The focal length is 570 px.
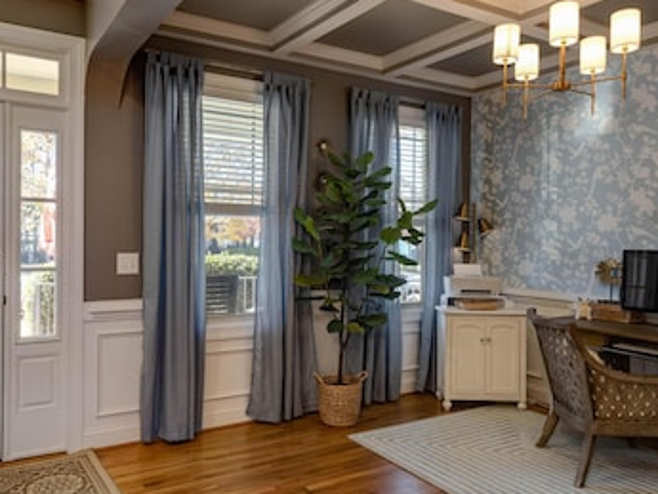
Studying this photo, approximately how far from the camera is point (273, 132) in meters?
4.02

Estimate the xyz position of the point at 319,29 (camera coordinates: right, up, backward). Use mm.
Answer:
(-66, 1369, -3560)

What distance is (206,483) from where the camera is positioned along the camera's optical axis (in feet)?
9.91

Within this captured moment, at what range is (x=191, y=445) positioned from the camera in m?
3.57

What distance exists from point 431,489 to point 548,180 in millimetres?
2626

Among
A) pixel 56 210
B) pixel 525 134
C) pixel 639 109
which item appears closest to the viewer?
pixel 56 210

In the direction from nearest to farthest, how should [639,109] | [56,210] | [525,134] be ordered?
[56,210] < [639,109] < [525,134]

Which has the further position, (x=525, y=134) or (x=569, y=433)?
(x=525, y=134)

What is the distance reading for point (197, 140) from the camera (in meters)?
3.67

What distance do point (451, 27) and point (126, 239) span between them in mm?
2519

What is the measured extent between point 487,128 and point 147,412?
3.59m

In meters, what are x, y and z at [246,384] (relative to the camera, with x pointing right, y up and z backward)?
(-0.59, -0.98, -4.03)

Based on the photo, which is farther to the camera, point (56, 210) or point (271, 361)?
point (271, 361)

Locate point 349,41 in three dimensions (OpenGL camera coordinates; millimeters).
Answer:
(143, 1475, -4058)

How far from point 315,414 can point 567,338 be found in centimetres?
193

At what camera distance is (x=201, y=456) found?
339 centimetres

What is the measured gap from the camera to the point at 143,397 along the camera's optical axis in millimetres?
3549

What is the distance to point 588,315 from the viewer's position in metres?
4.01

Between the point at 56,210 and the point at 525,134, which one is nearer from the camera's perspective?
the point at 56,210

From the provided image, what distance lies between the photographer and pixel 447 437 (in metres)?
3.77

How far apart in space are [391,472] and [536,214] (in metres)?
2.45

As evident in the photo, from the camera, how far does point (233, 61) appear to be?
12.8 ft

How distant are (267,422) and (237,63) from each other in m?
2.51
